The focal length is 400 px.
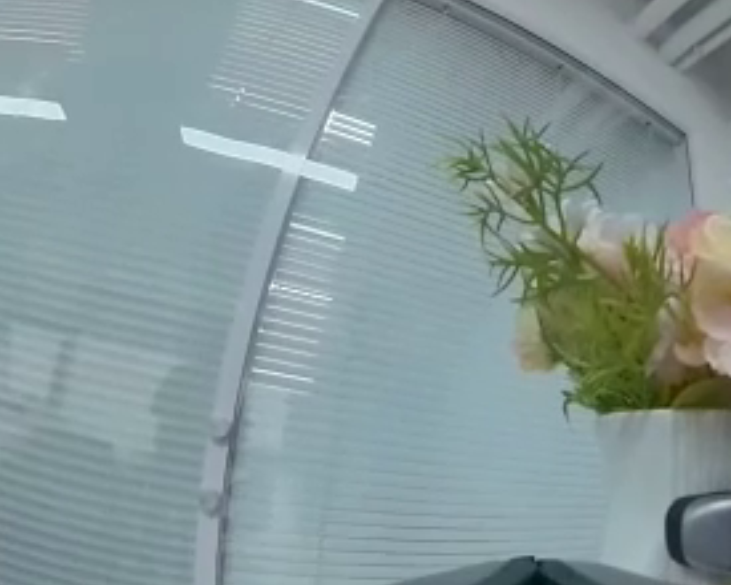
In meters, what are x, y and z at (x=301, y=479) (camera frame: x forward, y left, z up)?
(0.631, 0.116, -0.291)

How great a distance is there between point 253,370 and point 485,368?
1.324ft

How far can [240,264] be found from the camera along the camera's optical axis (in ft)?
2.35

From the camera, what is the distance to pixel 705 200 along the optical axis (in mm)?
990

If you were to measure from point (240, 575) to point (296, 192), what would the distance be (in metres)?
0.65

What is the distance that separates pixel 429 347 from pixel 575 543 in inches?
19.68

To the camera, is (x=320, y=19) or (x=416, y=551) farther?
(x=320, y=19)

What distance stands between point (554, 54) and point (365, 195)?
31.37 inches

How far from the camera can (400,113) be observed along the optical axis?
895 millimetres

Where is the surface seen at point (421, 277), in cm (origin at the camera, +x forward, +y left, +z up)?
(76.9, -10.2, 2.9)

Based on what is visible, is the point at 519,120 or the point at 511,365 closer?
the point at 511,365

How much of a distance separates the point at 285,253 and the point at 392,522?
1.612 feet

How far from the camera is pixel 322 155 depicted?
2.708 ft

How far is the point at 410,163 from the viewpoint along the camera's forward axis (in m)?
0.85

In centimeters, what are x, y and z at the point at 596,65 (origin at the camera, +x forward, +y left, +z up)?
(106.5, -65.0, 75.6)

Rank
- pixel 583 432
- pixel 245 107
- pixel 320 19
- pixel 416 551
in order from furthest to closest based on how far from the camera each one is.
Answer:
pixel 320 19 → pixel 245 107 → pixel 583 432 → pixel 416 551

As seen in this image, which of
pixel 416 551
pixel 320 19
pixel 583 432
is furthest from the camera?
pixel 320 19

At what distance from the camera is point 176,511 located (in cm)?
58.8

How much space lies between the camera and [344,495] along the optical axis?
628 mm

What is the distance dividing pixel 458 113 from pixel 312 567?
97.4 cm

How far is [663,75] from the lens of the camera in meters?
1.17

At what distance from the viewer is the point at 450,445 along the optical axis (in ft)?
2.19

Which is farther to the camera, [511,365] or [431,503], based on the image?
[511,365]
